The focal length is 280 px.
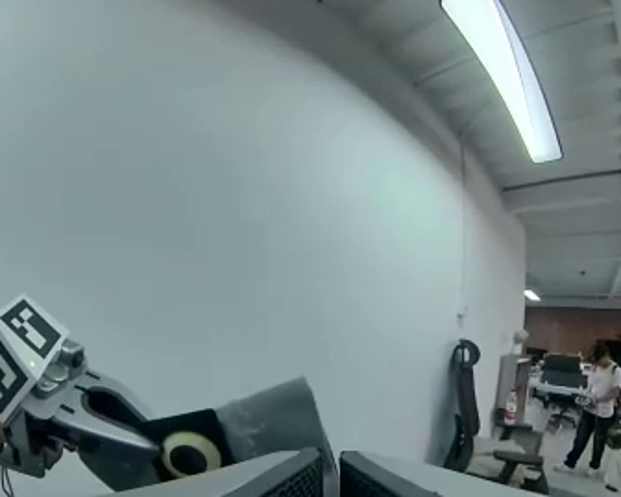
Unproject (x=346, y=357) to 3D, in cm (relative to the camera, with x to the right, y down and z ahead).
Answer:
(12.9, 39.2, 94.8)

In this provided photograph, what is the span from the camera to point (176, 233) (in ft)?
2.221

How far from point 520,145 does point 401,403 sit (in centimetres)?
199.7

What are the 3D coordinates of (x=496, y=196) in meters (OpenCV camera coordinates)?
(1.597, -0.515, 2.184)

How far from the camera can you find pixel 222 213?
75.8cm

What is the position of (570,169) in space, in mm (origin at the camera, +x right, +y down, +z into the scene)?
(2080, -771, 1784)

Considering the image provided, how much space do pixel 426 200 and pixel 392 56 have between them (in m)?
0.818

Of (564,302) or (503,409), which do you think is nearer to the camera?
(503,409)

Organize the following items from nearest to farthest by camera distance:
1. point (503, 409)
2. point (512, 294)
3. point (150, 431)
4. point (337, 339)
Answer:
point (150, 431) < point (337, 339) < point (503, 409) < point (512, 294)

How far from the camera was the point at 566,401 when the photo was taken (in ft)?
10.214

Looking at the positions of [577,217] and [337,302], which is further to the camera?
[577,217]

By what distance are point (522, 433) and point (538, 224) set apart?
253.6cm

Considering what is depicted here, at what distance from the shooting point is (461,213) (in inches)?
65.40

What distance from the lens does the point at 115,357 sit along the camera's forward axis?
1.774 ft

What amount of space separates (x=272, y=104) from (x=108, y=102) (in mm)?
483

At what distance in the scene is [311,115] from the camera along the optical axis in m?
0.998

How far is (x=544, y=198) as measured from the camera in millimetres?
2049

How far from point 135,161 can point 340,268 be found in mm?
699

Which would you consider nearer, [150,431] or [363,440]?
[150,431]

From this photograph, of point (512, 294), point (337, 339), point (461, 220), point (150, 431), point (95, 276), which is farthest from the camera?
point (512, 294)

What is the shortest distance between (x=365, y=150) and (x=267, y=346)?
860 mm

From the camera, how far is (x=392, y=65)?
54.72 inches

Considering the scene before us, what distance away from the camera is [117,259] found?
0.585m
